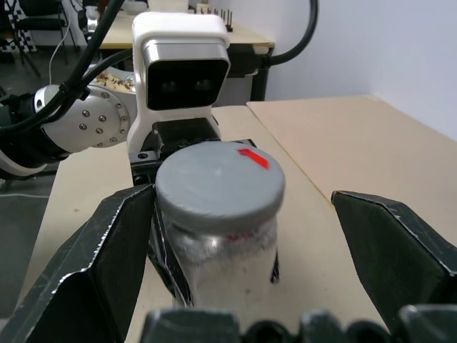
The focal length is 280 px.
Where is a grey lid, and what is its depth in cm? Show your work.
Position in the image: (215, 191)
Endpoints: (156, 187), (284, 187)
Size in pixels = 284 - 156 = 128 px
Real size ≈ 4.5 cm
Distance = focal length × real size / size in pixels = 280 × 4.5 / 128 = 9.8 cm
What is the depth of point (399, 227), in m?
0.069
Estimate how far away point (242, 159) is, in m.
0.114
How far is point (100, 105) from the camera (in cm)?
21.9
